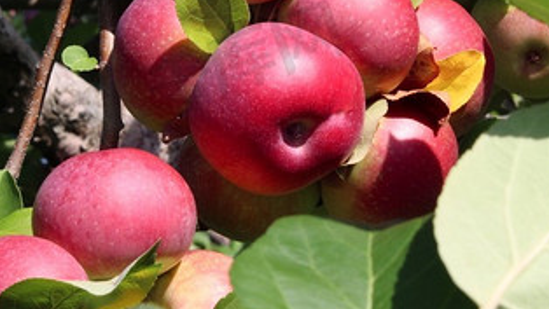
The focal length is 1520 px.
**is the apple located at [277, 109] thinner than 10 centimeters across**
yes

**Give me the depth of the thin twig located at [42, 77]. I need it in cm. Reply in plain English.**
Relative to the camera, the thin twig located at [42, 77] sits at a depth of 74.1 centimeters.

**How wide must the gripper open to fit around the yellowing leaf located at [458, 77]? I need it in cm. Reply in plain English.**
In reality, the yellowing leaf located at [458, 77] is 2.4 centimeters wide.

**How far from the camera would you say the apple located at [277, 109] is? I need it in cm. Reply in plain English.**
The camera sees the apple located at [277, 109] at a depth of 63.5 centimeters.

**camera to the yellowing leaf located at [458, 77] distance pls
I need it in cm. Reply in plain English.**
The yellowing leaf located at [458, 77] has a depth from the camera of 68.5 centimeters.

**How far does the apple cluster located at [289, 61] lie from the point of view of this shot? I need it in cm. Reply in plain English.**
The range from the camera to the apple cluster located at [289, 61] is 63.9 centimeters.

